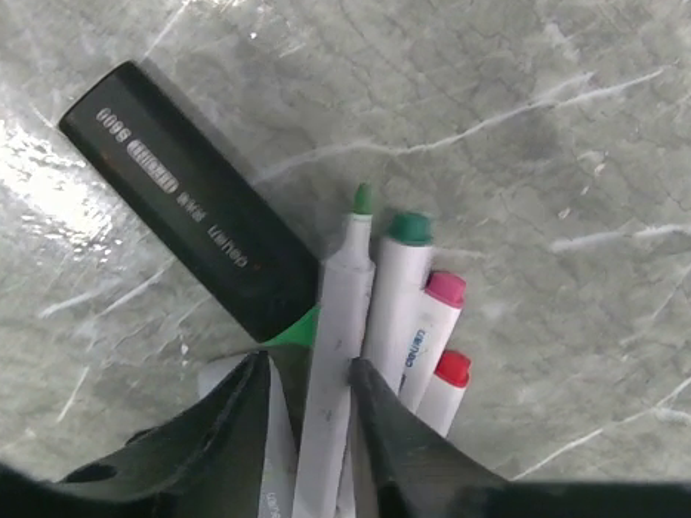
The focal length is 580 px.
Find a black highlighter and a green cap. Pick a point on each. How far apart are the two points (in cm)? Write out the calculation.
Black highlighter: pixel (126, 128), depth ≈ 13.1 cm
Green cap: pixel (410, 230), depth ≈ 15.0 cm
Offset in the image plane ≈ 7.0 cm
Depth offset = 15.0 - 13.1 = 1.9 cm
Total distance = sqrt(offset in the image plane^2 + depth offset^2) = sqrt(7.0^2 + 1.9^2) = 7.3 cm
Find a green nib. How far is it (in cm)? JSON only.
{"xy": [363, 194], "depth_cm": 15.5}
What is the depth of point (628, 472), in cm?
22.3
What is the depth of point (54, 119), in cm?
13.9
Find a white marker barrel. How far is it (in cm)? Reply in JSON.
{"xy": [449, 382], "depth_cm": 17.8}
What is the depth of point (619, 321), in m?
0.195
